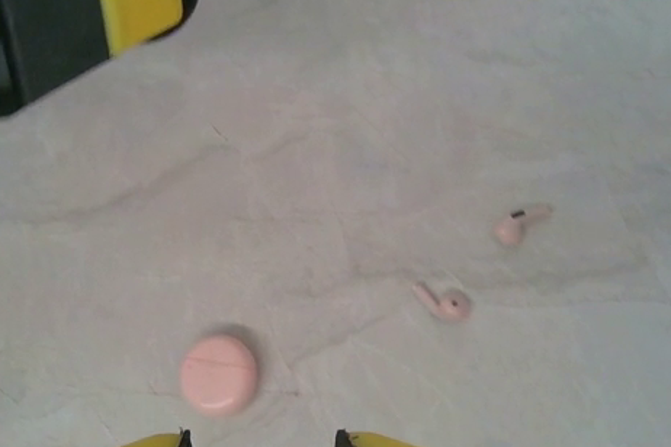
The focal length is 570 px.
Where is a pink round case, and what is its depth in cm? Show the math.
Location: (220, 373)
Opposite edges: (191, 348), (248, 404)
Span in pixels = sqrt((248 - 191)^2 + (404 - 348)^2) = 80 px
Physical span: about 4.8 cm
Distance = focal length * physical span / span in pixels = 570 * 4.8 / 80 = 34.2 cm
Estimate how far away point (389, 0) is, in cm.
41.2
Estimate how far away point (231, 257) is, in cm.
38.7
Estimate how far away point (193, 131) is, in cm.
43.6
